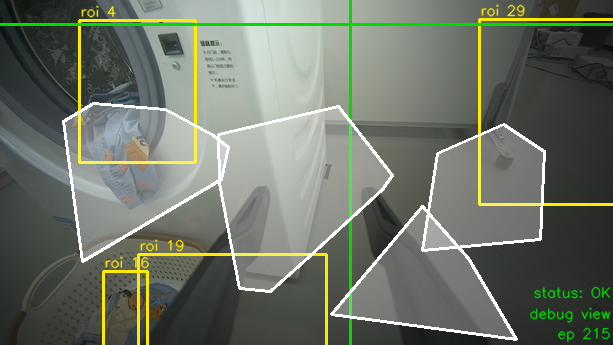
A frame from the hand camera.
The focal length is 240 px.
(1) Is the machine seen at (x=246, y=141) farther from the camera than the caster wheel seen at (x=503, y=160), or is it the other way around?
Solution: The caster wheel
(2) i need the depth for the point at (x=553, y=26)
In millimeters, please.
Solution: Around 1952mm
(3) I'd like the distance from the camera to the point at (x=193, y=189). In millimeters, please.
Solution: Around 347mm
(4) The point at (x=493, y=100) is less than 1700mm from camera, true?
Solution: Yep
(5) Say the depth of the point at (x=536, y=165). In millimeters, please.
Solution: Around 732mm
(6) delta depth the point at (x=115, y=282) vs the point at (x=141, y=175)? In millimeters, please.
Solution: Around 141mm
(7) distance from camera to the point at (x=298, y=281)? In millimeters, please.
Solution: Around 493mm
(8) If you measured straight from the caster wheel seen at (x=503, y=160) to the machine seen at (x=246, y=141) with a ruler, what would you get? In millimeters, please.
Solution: Around 822mm
